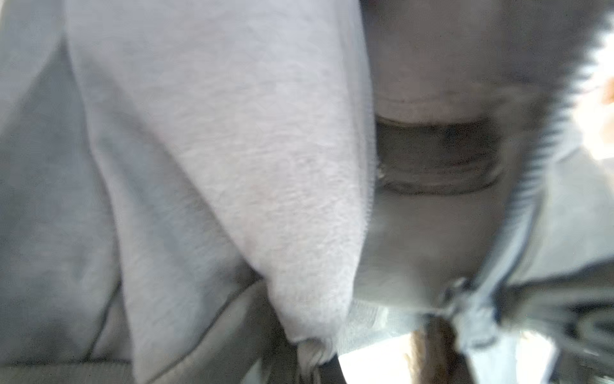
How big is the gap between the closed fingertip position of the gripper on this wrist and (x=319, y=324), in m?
0.030

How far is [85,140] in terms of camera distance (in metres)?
0.066

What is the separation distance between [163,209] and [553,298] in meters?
0.107

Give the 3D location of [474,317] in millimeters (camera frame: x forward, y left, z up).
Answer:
(64, -51, -32)

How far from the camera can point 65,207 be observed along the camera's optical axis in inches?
2.55

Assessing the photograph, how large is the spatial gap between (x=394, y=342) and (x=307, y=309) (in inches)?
3.74

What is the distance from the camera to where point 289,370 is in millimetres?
63

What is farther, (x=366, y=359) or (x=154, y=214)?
(x=366, y=359)

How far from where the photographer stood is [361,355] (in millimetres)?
121

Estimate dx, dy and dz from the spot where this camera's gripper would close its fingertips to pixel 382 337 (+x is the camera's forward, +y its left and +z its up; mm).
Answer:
(32, -48, -23)

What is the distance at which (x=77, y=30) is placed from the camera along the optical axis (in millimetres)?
60

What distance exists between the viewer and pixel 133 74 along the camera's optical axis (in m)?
0.060

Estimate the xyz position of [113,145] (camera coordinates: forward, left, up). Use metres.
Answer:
(0.065, 0.057, 0.016)

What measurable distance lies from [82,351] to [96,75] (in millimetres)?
78

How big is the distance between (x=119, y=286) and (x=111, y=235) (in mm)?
16

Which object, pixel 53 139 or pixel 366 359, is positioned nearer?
pixel 53 139

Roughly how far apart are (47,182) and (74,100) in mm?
24

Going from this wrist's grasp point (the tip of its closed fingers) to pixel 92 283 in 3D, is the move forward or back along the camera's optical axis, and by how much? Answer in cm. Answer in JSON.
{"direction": "back", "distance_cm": 2.7}

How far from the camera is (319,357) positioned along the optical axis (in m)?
0.066

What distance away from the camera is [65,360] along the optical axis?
2.57 inches

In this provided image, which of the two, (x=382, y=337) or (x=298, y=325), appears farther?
(x=382, y=337)

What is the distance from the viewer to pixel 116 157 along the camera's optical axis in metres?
0.065

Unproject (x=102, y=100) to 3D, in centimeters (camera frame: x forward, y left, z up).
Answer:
(6.3, 5.9, 2.8)

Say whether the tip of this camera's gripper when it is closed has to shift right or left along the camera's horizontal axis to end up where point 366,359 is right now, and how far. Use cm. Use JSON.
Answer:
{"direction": "right", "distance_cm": 3.7}
